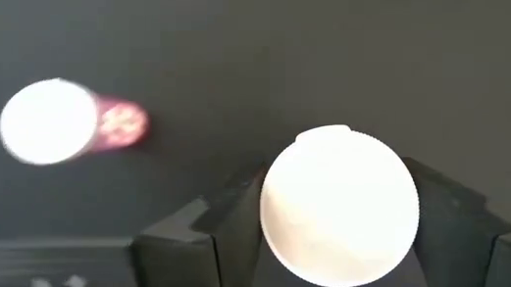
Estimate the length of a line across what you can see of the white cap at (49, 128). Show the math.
Physical size ~ 2.7 cm
Opposite edges: (42, 82), (55, 162)
Size in pixels = sqrt((55 - 42)**2 + (162 - 82)**2) = 81 px
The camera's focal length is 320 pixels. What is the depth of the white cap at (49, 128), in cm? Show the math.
Depth = focal length * physical size / size in pixels = 320 * 2.7 / 81 = 10.7 cm
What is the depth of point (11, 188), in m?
0.16
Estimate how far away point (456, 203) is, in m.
0.07
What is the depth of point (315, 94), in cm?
17.7
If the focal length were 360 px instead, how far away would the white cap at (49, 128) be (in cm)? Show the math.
Depth = focal length * physical size / size in pixels = 360 * 2.7 / 81 = 12.0 cm
